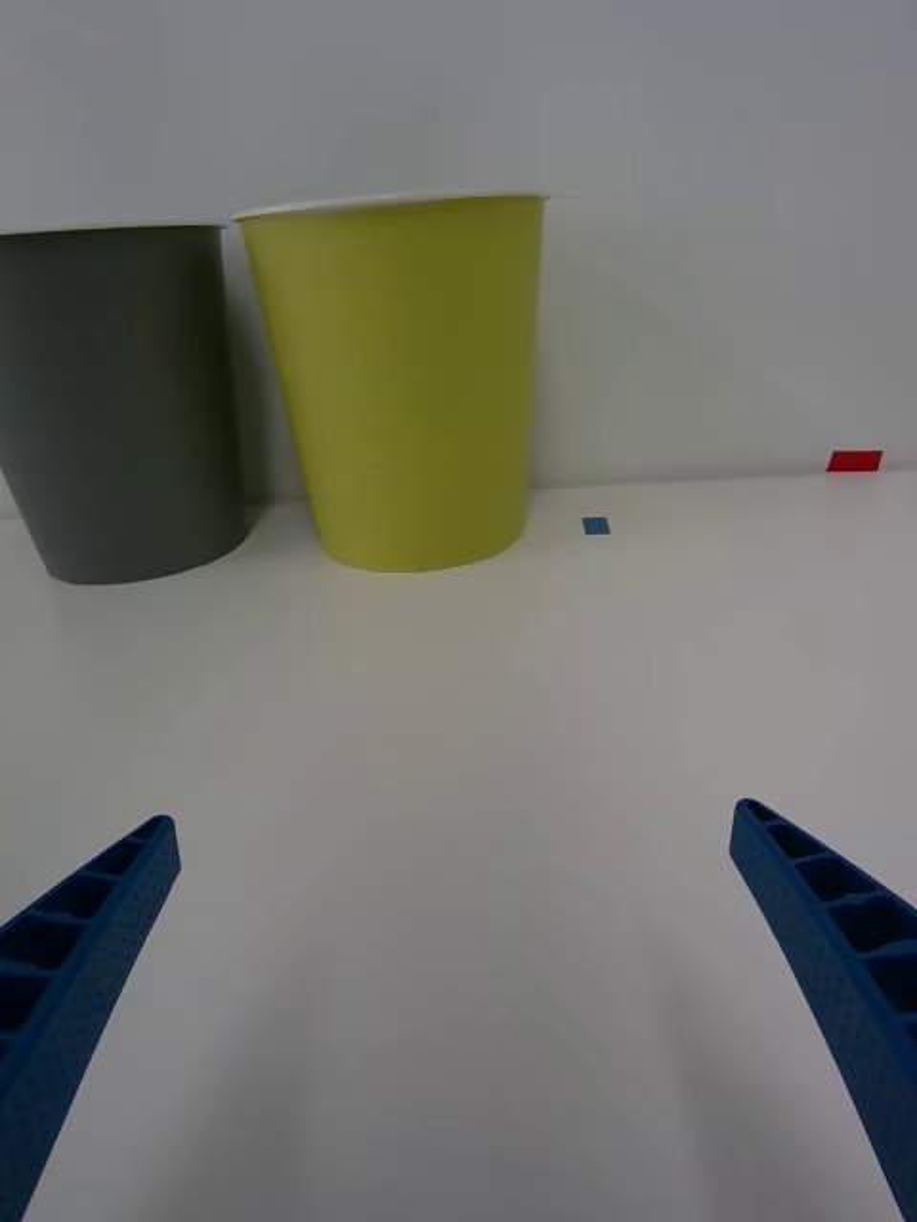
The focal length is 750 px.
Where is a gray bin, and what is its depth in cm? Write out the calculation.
Location: (119, 426)
Edge pixels: (100, 229), (130, 579)
Span in pixels = √((130 − 100)² + (579 − 229)²) = 351 px
Real span ≈ 22.9 cm
Distance = focal length × real span / span in pixels = 750 × 22.9 / 351 = 48.9 cm
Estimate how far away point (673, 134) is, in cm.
53.9
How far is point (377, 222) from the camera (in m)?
0.411
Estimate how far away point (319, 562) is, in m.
0.553
